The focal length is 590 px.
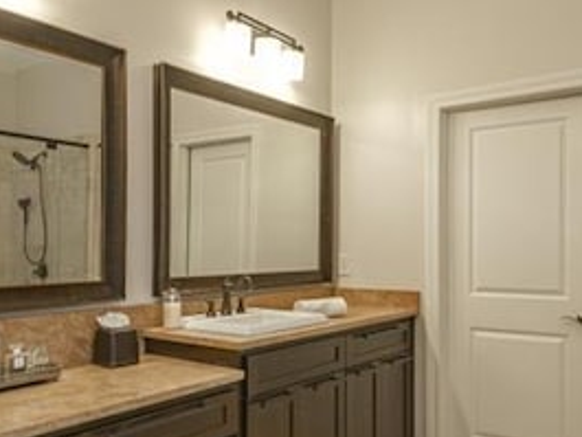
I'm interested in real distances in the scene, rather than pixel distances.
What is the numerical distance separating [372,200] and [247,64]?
43.6 inches

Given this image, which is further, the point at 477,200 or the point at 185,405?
the point at 477,200

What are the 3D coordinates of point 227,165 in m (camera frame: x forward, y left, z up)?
(2.95, 0.32, 0.25)

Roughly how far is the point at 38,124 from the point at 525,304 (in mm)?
2549

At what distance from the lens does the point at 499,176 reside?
10.8 feet

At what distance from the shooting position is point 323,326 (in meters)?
2.68

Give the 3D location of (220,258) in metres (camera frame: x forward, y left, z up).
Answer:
(2.90, 0.35, -0.20)

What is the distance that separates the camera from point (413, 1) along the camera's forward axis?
3.50 metres

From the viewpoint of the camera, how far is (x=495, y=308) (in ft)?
10.7

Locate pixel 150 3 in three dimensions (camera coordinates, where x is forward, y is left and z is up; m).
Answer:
(2.59, 0.61, 0.92)

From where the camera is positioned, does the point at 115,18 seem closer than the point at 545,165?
Yes

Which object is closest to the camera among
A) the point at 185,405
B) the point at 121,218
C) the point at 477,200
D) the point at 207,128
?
the point at 185,405

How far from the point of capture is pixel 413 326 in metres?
3.38

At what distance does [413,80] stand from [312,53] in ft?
2.05

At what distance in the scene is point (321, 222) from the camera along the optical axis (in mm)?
3586

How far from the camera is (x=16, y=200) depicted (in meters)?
2.07

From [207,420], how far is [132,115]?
1.30 m

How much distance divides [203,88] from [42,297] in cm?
123

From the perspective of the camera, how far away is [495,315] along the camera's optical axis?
327 centimetres

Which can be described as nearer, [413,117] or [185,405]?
[185,405]

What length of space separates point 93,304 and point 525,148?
2359 mm

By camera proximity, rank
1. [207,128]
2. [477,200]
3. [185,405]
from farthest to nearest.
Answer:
1. [477,200]
2. [207,128]
3. [185,405]

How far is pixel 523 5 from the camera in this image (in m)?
3.17
